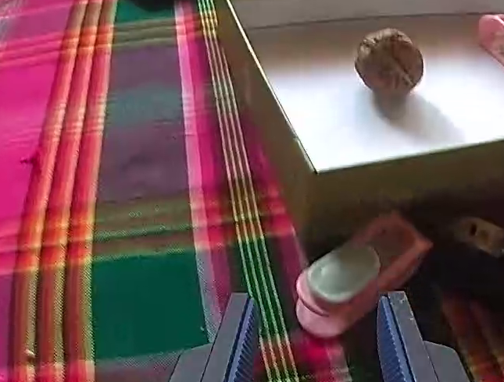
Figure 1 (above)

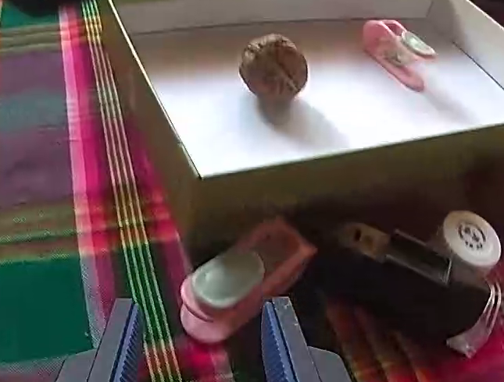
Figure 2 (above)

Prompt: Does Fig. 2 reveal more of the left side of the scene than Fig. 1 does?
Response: No

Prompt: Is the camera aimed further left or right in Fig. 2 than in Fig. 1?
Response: Right

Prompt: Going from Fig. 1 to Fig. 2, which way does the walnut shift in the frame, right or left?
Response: Left

